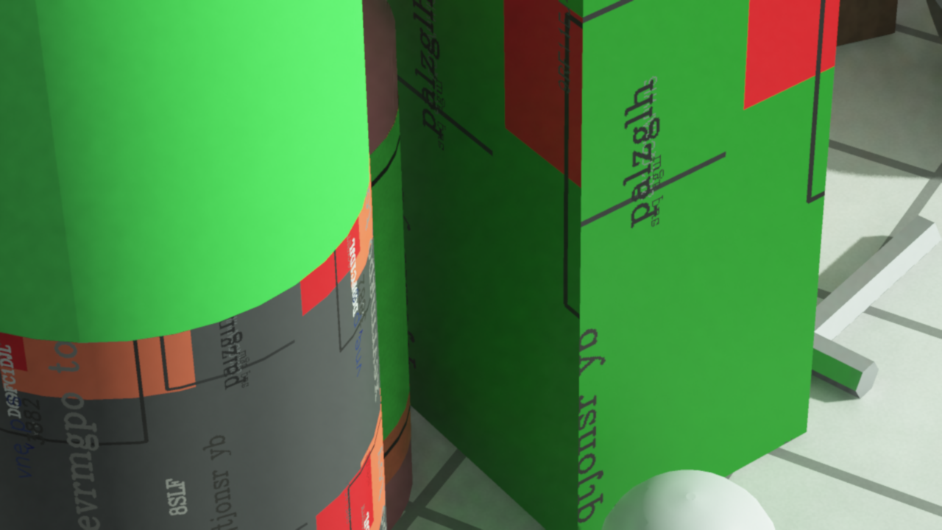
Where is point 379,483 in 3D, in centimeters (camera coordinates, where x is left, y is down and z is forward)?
(1.7, 4.1, 56.5)

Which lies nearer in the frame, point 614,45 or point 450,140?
point 614,45

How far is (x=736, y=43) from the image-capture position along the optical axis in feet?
1.998

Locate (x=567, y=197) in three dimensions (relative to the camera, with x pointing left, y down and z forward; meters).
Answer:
(-0.019, -0.014, 0.609)

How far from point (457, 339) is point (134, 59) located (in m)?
0.227

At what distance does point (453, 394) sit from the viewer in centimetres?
68.8

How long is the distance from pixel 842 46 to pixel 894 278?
0.104 metres

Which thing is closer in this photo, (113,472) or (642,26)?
(113,472)

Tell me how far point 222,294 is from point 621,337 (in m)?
0.161

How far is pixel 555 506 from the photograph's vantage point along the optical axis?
0.668 m

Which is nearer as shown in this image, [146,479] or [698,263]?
[146,479]

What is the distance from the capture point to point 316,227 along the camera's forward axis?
502mm

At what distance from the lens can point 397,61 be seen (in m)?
0.646

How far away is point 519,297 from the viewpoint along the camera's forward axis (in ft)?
2.109

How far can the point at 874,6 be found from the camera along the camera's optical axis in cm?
81.4

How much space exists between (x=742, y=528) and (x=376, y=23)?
130mm

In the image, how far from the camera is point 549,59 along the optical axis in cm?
59.3
